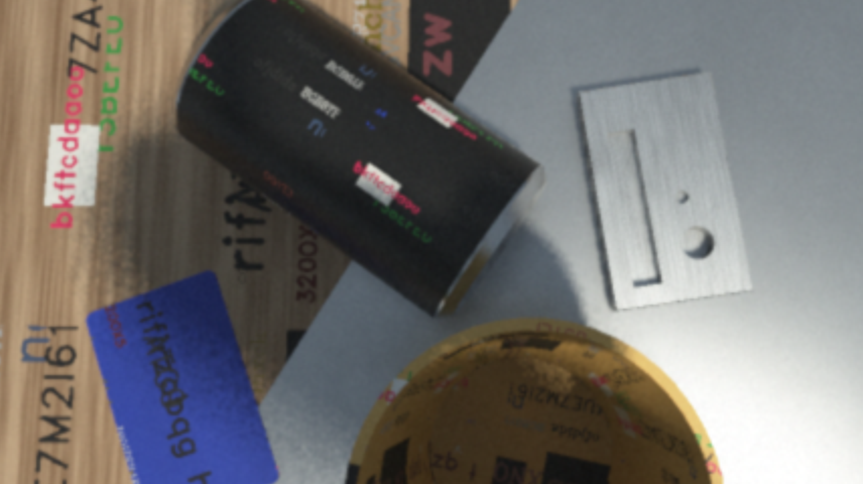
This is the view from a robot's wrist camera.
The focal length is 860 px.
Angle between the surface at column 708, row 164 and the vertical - 90 deg
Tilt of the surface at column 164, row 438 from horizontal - 0 deg
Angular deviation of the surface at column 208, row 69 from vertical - 74 deg
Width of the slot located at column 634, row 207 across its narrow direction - 0.01 m
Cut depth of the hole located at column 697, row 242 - 0.01 m
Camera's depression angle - 83 deg
